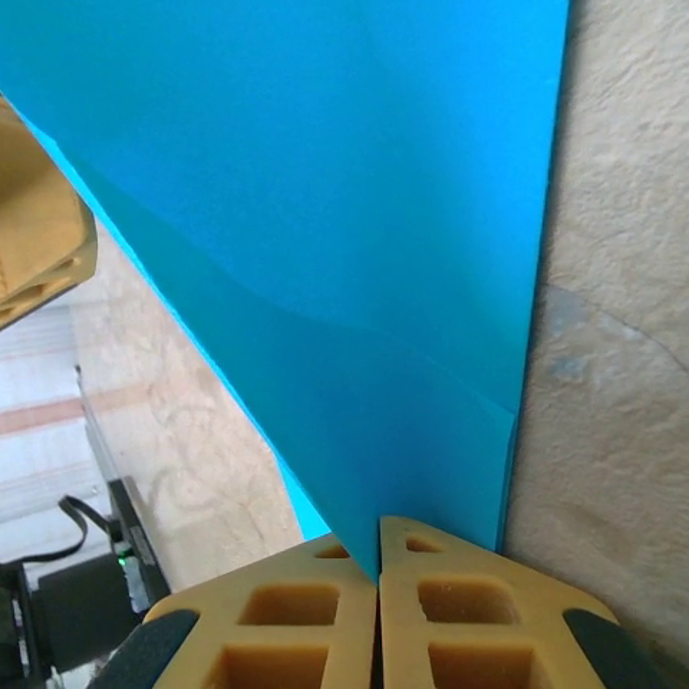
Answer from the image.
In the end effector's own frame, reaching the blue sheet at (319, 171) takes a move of 0.8 cm to the left, 6.0 cm up and 0.3 cm forward.
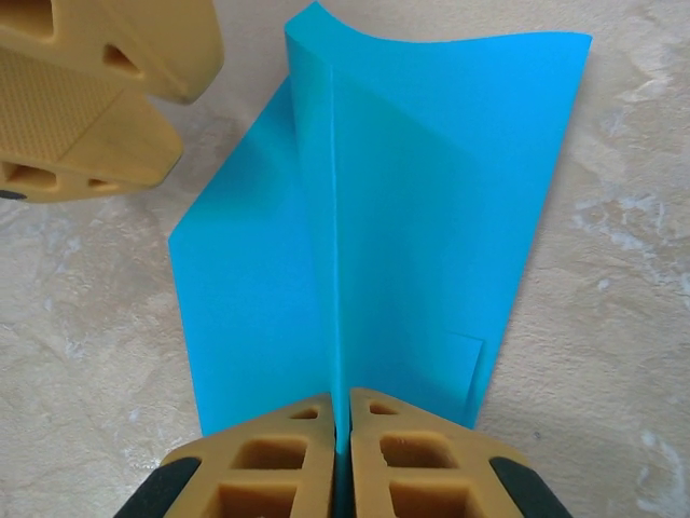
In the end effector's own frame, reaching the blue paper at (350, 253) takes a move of 0.1 cm to the right, 2.2 cm up and 3.4 cm forward.
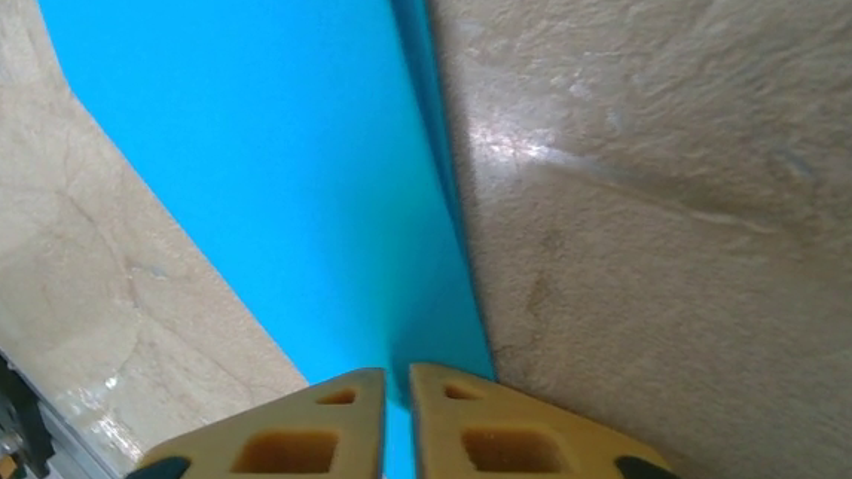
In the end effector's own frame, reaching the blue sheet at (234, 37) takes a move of 2.5 cm to the left, 5.2 cm up and 1.7 cm forward.
